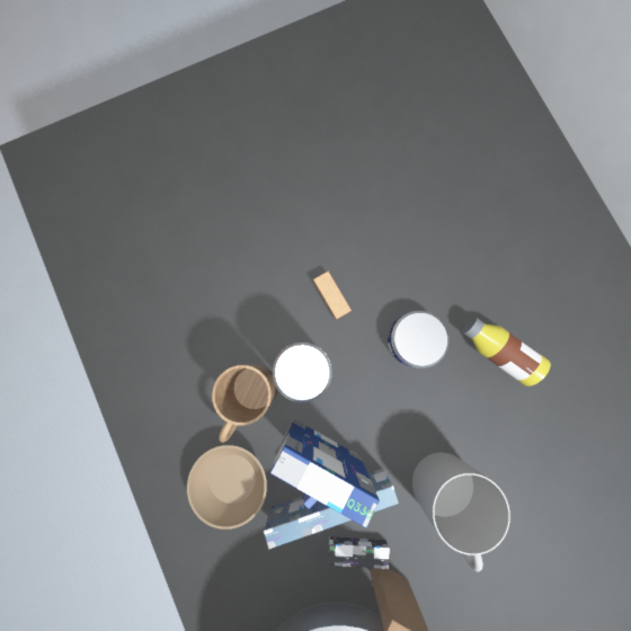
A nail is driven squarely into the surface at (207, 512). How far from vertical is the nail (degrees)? 61
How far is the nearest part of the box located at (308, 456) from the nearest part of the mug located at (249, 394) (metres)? 0.039
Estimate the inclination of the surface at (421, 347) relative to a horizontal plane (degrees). 0
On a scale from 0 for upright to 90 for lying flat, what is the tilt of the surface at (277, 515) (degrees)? 0
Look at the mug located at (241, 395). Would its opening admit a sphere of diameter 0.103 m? No.
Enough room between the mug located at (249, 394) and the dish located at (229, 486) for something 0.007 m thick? Yes.
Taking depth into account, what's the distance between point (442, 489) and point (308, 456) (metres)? 0.255
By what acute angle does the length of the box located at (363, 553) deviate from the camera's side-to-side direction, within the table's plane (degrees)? 3
